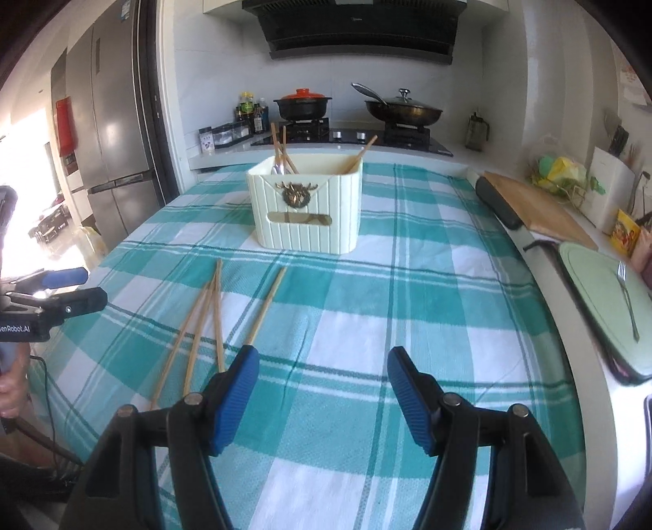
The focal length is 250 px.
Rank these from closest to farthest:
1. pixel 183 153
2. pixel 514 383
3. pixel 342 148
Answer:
pixel 514 383 → pixel 342 148 → pixel 183 153

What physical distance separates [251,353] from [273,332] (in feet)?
0.567

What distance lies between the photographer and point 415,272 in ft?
1.114

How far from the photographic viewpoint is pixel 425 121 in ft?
2.460

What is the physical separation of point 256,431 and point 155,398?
12.0 centimetres

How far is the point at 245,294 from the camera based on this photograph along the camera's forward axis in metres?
0.318

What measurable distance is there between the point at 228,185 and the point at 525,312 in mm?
757

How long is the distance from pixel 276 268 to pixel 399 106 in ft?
2.536

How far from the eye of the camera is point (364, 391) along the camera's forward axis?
217 millimetres

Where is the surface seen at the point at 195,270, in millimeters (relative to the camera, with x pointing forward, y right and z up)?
(360, -200, 18)

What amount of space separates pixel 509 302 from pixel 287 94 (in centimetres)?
136.9

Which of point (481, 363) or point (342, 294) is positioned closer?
point (481, 363)

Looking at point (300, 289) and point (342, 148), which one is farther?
point (342, 148)

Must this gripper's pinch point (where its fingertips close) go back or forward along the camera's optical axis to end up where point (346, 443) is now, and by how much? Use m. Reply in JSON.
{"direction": "forward", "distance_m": 0.050}

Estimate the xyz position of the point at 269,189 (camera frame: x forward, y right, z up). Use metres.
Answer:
(0.324, -0.072, 0.128)

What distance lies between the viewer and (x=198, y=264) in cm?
37.4

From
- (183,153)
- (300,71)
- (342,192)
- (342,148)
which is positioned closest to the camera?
(342,192)

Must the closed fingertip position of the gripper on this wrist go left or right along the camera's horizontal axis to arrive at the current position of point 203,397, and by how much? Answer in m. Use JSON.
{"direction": "left", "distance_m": 0.041}

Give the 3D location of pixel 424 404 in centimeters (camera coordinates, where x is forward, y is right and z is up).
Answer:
(7.3, 3.5, -4.1)

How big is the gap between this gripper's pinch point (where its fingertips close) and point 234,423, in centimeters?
6.5

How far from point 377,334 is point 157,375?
25.4 cm

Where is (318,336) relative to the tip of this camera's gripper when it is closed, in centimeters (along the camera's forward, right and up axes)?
(13.8, -0.5, -2.2)

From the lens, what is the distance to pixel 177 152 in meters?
0.750

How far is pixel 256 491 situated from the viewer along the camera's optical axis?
14.4 cm

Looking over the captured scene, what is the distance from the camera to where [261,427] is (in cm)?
19.0

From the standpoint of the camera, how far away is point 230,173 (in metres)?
0.741

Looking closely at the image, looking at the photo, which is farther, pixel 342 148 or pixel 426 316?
pixel 342 148
